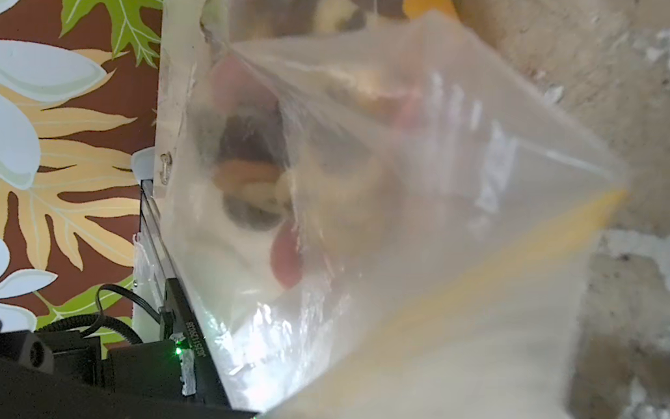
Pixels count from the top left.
[INFO] depth reading for point (183, 307): 40.7 cm
[INFO] est. distance point (542, 13) to point (71, 126): 57.0 cm
[INFO] straight-line distance point (654, 294) to point (183, 307): 38.6 cm
[INFO] more distant of point (71, 126) / point (542, 13): point (71, 126)
[INFO] camera depth of point (654, 294): 8.7 cm
